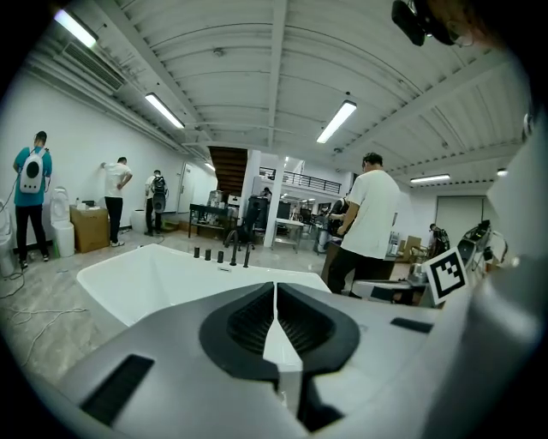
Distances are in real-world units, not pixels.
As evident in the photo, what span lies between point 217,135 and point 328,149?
3.196m

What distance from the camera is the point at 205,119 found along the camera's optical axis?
8.101 ft

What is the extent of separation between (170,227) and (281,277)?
3732 mm

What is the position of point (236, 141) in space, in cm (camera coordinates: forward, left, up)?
(324.9, 103.0, 221.3)

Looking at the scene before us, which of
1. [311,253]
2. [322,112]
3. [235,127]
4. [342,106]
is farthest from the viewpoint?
[311,253]

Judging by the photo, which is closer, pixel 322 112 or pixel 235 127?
pixel 322 112

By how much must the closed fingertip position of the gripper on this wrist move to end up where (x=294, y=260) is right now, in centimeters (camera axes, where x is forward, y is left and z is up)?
(273.9, -46.3, -87.2)

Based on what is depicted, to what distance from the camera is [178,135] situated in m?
3.084

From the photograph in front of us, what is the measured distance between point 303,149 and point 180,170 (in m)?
4.492

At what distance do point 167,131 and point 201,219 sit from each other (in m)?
2.951

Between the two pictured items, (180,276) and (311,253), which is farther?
(311,253)

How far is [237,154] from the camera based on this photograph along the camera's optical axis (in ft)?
12.938

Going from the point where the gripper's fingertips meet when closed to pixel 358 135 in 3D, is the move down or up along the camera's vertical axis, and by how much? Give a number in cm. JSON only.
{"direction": "up", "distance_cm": 187.5}

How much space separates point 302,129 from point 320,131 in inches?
16.11

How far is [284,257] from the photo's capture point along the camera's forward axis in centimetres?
294.9

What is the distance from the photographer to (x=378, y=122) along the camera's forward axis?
63.32 inches

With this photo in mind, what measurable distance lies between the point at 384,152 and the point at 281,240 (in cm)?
354.6

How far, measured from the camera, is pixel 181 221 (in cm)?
349.4

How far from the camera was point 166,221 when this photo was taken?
3096mm

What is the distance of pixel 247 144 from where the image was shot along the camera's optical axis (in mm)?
3260

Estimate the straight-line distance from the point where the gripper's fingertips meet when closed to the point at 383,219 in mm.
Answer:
1239

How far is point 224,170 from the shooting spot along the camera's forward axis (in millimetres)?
4537

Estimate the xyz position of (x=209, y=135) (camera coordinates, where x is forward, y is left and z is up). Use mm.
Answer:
(2943, 1733, 2269)

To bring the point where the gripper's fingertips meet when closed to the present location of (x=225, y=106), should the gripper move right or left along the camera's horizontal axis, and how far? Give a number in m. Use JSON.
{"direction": "left", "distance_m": 0.966}

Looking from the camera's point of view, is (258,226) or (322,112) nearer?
(322,112)

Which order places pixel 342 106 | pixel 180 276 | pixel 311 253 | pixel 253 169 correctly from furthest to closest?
pixel 253 169 > pixel 311 253 > pixel 342 106 > pixel 180 276

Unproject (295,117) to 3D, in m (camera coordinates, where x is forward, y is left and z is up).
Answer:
(2.173, -0.448, 2.051)
